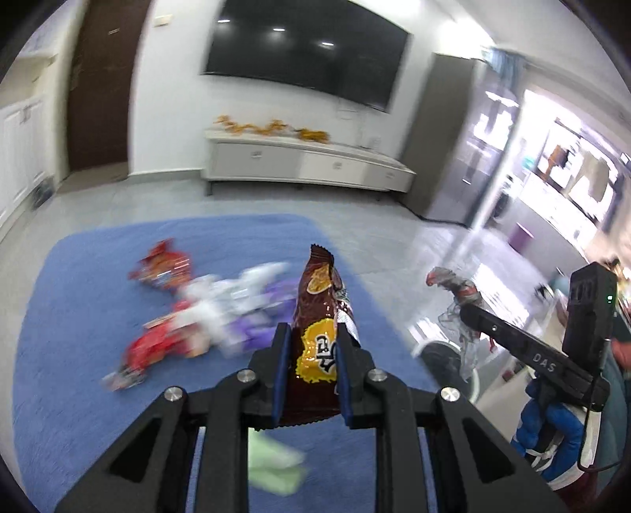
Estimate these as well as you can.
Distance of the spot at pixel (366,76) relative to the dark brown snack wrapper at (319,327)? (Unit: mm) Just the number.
2112
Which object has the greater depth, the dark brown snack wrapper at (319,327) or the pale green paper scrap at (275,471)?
pale green paper scrap
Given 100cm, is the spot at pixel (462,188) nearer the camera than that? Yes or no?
no
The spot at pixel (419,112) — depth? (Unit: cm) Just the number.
187.0
